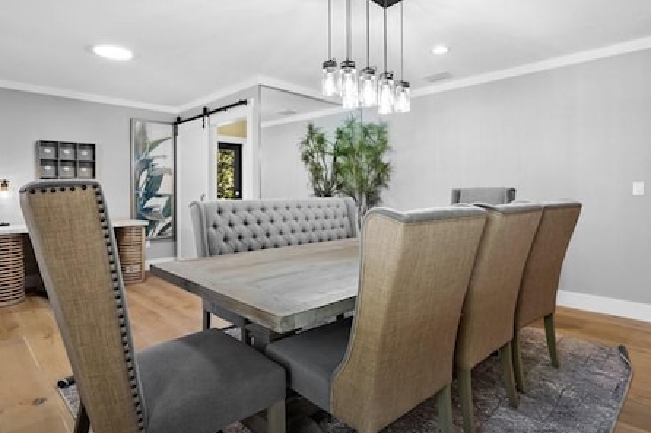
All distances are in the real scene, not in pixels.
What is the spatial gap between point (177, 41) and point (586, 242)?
12.9 feet

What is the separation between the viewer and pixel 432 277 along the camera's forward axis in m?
1.16

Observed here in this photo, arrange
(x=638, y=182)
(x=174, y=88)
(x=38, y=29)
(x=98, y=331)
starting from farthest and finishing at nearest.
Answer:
(x=174, y=88)
(x=638, y=182)
(x=38, y=29)
(x=98, y=331)

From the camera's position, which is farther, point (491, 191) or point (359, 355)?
point (491, 191)

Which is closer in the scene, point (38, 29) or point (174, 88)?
point (38, 29)

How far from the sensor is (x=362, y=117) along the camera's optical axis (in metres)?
4.62

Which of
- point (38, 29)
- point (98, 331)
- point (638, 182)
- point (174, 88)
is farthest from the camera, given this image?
point (174, 88)

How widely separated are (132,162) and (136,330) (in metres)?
2.71

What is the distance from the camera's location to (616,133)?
129 inches

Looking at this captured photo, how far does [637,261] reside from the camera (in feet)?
10.7

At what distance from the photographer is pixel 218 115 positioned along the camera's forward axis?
442 centimetres

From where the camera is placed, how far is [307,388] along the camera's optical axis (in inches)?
52.9

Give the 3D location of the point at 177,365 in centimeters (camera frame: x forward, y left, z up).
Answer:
(129, 49, -49)

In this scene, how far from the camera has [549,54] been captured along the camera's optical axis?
134 inches

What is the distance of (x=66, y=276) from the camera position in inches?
34.9

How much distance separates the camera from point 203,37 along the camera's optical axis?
9.44 ft

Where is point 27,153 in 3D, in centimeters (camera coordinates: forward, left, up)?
(407, 327, 70)

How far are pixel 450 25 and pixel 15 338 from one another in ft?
12.7

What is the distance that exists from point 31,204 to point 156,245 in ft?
15.3

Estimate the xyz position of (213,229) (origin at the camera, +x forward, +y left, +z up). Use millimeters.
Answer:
(2404, 708, -75)

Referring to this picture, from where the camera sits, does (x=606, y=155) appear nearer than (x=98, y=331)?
No

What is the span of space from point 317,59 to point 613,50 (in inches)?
99.4

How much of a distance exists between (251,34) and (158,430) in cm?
267
